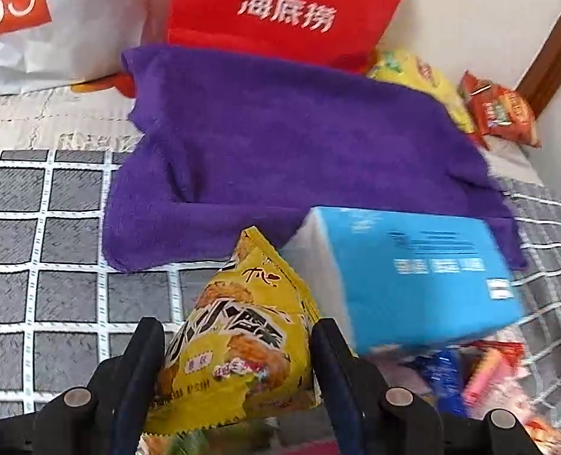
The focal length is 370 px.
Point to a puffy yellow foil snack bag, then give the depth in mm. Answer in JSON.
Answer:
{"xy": [239, 356], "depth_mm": 83}

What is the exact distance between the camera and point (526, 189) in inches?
17.49

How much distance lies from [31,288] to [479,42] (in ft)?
2.307

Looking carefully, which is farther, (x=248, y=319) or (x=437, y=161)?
(x=437, y=161)

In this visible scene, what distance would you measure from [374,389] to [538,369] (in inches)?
12.10

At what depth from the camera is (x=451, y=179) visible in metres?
0.372

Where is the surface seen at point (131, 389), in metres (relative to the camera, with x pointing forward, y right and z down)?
(0.073, -0.033, 0.037)

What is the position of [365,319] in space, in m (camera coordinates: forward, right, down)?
(0.173, 0.043, 0.045)

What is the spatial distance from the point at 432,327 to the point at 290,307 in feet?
0.384

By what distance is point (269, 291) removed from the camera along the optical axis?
10.9 cm

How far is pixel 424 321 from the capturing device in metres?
0.184

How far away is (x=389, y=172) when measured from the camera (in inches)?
13.45

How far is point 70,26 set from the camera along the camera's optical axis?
235mm

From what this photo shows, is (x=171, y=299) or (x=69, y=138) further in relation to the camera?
(x=69, y=138)

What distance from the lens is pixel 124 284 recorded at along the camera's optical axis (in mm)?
198

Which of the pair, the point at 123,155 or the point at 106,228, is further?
the point at 123,155

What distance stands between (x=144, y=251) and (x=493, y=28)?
0.659 metres

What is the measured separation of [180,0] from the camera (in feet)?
0.945
